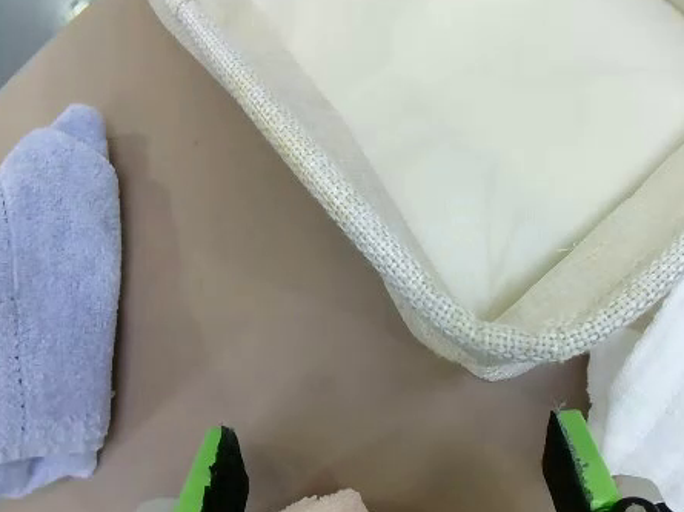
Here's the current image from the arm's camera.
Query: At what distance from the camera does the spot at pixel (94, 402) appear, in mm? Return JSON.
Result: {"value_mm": 242}
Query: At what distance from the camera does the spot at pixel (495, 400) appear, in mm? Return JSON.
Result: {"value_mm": 231}
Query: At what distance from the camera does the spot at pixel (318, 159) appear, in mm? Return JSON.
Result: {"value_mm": 120}
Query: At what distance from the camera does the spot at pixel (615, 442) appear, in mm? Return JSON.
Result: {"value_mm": 158}
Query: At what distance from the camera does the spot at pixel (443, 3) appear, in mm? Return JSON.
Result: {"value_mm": 257}
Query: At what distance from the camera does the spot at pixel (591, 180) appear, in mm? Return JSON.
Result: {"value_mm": 228}
